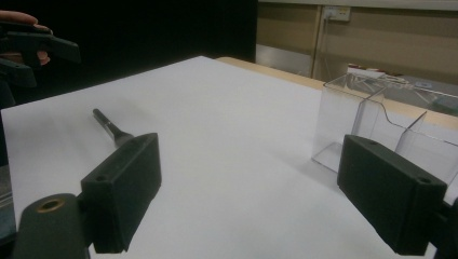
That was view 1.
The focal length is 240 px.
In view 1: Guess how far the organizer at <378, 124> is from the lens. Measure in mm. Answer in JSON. {"answer_mm": 213}
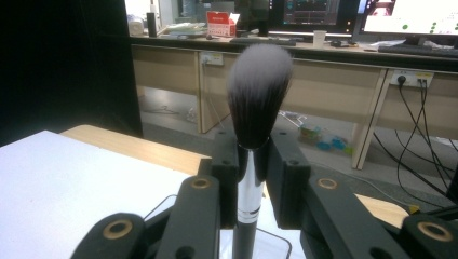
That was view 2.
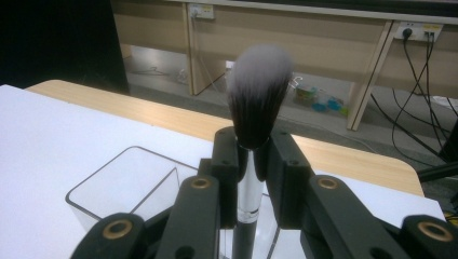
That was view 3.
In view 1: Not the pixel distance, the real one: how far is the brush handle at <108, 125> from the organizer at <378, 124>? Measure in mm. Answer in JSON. {"answer_mm": 358}
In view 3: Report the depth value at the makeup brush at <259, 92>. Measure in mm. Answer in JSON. {"answer_mm": 64}
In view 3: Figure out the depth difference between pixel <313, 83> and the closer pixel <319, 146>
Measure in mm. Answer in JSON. {"answer_mm": 1480}
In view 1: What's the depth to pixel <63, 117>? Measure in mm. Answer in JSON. {"answer_mm": 430}
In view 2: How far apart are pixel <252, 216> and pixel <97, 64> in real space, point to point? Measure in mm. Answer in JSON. {"answer_mm": 1514}
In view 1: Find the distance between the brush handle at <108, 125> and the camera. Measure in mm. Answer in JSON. {"answer_mm": 365}
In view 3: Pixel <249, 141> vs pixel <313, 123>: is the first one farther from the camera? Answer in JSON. {"answer": false}
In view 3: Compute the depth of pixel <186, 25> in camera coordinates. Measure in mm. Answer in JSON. {"answer_mm": 1539}
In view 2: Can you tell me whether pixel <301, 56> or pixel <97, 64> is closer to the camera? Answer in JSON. {"answer": "pixel <301, 56>"}
